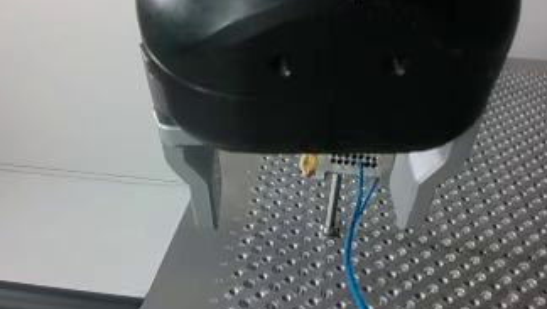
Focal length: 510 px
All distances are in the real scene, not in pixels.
Distance between point x=471, y=196 and point x=81, y=75 please
Answer:
Around 4 feet, point to point.
